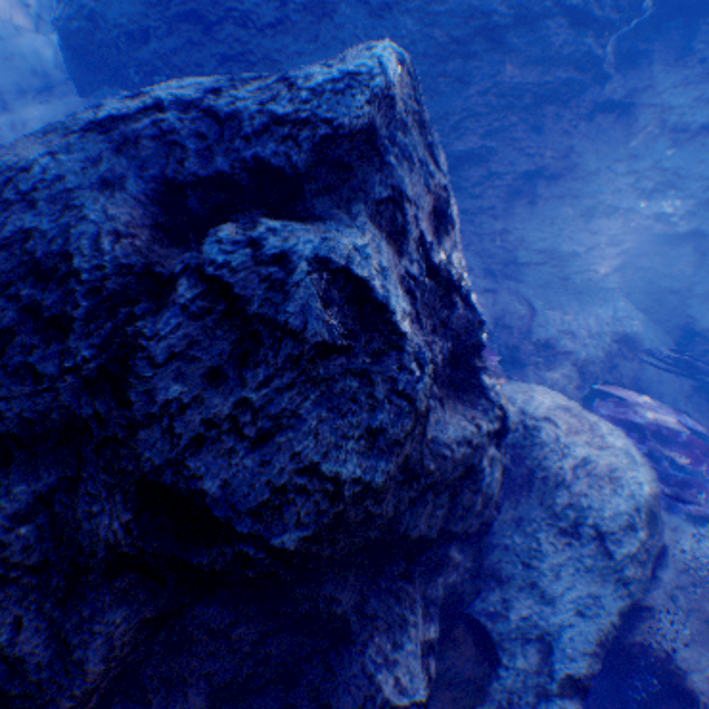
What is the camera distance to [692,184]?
7.75 m

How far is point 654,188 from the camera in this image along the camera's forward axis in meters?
7.61

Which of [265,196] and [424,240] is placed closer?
[265,196]

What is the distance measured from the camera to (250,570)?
211cm

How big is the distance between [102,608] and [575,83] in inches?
295

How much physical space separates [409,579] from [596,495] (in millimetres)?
1959

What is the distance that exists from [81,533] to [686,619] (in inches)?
197

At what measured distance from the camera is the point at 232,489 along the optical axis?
2.03 metres

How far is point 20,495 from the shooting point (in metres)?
2.11

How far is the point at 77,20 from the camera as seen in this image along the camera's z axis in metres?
7.07

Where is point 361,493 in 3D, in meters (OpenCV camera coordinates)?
(0.02, 0.49, 2.18)

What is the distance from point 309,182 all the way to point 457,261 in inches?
36.9

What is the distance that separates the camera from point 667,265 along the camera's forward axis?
7.93 metres

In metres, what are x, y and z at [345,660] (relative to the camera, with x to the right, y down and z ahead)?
(-0.05, 1.52, 3.11)

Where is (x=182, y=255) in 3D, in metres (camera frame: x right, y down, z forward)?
(-0.71, -0.41, 2.53)

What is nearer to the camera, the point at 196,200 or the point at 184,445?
the point at 184,445

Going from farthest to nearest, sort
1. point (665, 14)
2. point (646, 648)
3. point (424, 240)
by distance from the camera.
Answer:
point (665, 14)
point (646, 648)
point (424, 240)

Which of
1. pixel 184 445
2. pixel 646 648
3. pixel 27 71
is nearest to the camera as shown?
pixel 184 445

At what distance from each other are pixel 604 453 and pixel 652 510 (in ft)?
1.78

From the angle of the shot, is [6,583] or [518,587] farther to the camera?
[518,587]

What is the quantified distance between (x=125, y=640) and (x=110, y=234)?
1489 millimetres

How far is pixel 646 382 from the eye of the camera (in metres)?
7.99

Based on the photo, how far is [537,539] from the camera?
14.3 ft
